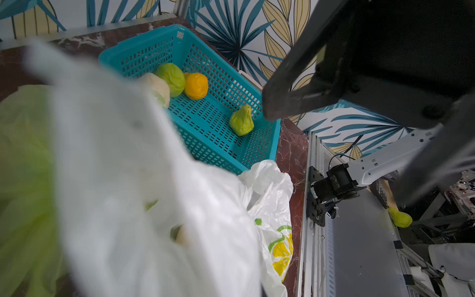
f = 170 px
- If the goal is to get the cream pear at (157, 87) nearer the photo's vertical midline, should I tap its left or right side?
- left
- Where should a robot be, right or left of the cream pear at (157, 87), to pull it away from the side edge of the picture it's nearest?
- right
